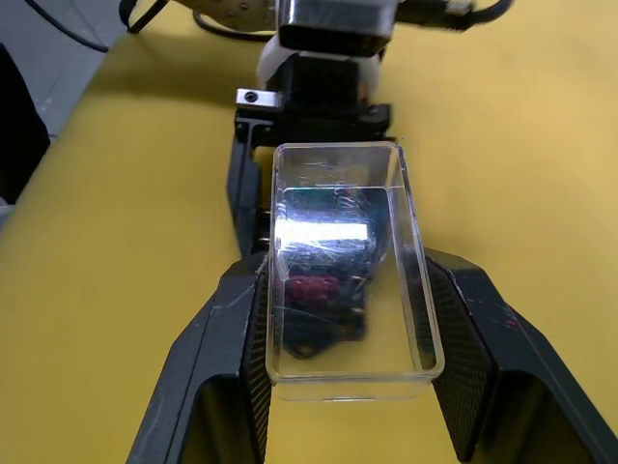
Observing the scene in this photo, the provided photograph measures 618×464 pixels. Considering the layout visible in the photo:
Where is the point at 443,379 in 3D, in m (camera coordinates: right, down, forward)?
(0.028, 0.031, 0.078)

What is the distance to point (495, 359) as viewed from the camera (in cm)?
5.9

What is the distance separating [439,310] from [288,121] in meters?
0.13

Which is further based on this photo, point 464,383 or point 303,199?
point 303,199

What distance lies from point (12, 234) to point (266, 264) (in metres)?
0.15

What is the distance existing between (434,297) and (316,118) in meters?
0.12

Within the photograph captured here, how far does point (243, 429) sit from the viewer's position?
63mm

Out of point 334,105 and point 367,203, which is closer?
point 367,203

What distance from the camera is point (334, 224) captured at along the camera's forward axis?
107 millimetres

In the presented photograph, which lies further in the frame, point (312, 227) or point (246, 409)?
point (312, 227)

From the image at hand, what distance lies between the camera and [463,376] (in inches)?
2.65

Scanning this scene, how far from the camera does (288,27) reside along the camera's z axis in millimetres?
129

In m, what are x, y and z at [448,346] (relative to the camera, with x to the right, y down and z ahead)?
(0.027, 0.023, 0.075)

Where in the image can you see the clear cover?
(348, 262)

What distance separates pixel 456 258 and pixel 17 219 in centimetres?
19.6

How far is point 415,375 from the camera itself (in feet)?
0.24

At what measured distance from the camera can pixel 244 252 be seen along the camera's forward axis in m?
0.17

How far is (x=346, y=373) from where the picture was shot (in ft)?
0.25
